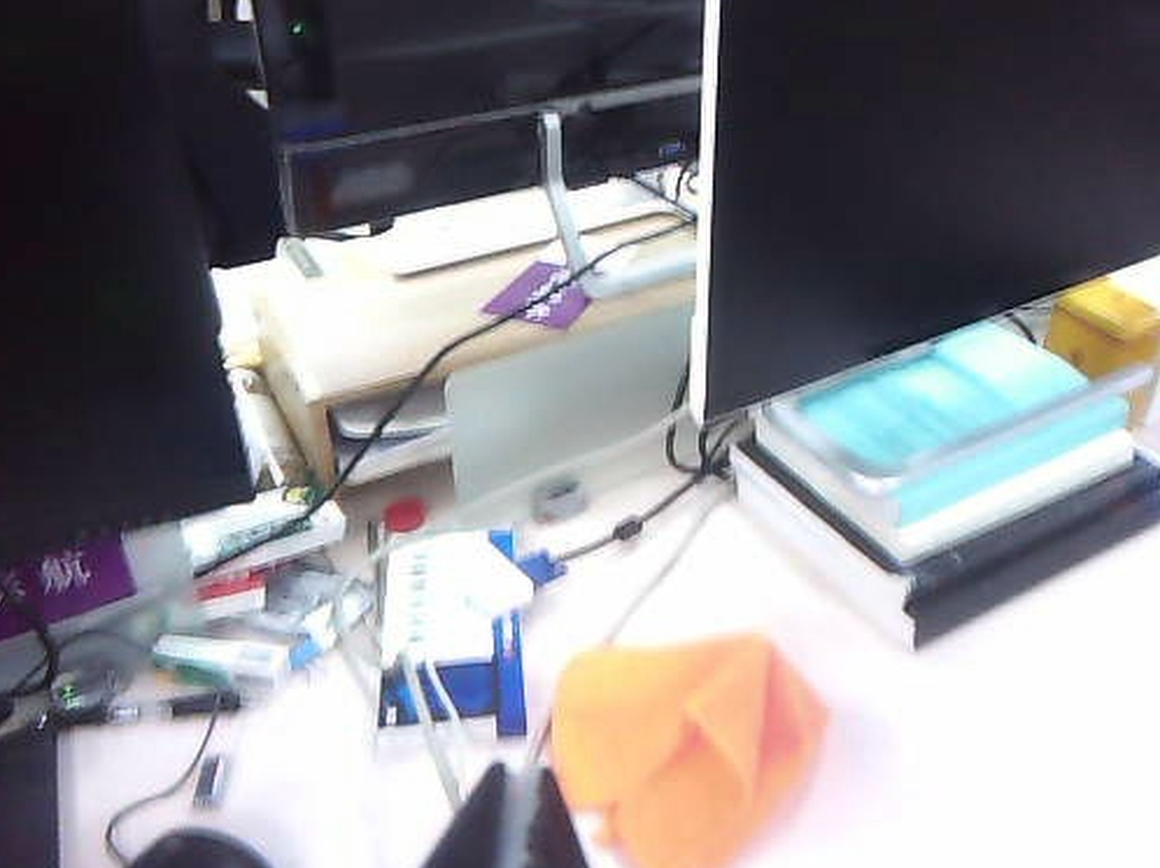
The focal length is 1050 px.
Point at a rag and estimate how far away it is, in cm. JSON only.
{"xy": [685, 750], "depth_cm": 62.9}
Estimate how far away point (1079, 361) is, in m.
0.95
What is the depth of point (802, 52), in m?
0.60
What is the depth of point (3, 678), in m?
0.67
